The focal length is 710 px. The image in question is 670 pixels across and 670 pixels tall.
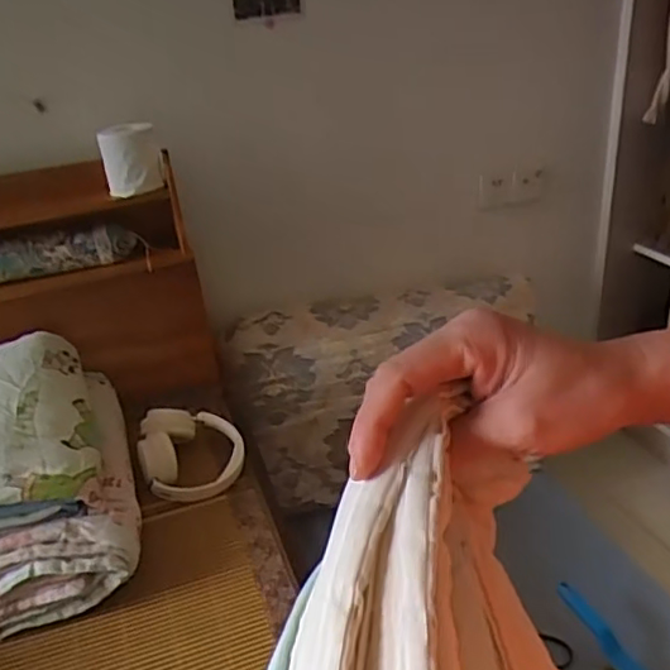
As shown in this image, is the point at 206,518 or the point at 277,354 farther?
the point at 277,354

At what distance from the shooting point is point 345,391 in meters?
1.45

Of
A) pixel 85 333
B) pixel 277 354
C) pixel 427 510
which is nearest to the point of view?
pixel 427 510

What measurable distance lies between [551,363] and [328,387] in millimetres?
1152

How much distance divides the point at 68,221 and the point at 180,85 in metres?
0.64

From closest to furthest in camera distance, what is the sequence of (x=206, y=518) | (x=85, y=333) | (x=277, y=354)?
(x=206, y=518)
(x=85, y=333)
(x=277, y=354)

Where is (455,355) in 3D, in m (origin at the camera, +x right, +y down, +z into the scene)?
(0.049, 0.009, 0.289)

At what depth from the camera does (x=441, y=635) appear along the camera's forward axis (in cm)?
26.6

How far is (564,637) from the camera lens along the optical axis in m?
1.21

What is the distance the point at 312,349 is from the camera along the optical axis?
1.43 m

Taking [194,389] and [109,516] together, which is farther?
[194,389]

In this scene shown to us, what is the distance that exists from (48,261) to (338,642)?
108.4 centimetres

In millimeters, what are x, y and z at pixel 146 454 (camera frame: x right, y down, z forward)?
(-296, 187, 1110)

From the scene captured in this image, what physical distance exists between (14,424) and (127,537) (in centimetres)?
23.4

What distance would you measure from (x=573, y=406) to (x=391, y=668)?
0.411 feet

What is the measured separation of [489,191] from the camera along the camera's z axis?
1.60 meters

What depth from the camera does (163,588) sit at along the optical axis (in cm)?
94.7

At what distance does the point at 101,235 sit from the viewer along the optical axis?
123.8 centimetres

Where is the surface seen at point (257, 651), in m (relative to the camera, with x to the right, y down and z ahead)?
(-0.095, 0.385, 0.862)

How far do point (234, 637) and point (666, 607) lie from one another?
0.87m

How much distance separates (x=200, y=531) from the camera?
40.43 inches

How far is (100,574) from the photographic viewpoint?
0.89 m

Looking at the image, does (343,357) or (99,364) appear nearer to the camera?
(99,364)
